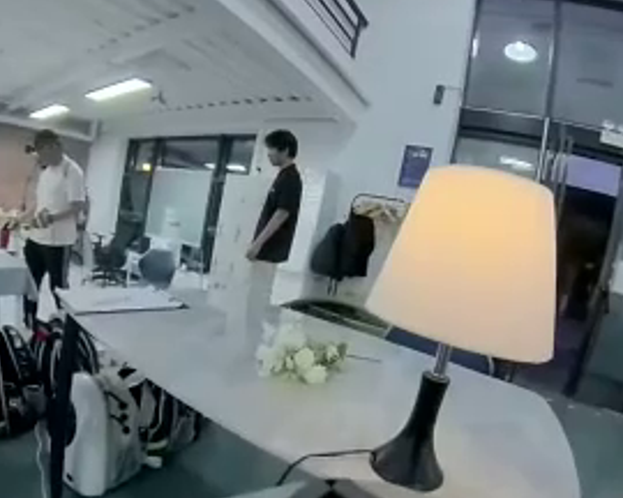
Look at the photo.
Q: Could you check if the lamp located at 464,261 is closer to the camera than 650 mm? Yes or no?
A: yes
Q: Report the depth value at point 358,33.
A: 382.7 cm
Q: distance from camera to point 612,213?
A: 278.1 cm
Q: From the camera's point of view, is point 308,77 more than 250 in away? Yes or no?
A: no
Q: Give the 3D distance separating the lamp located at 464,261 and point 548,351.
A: 12.3 cm
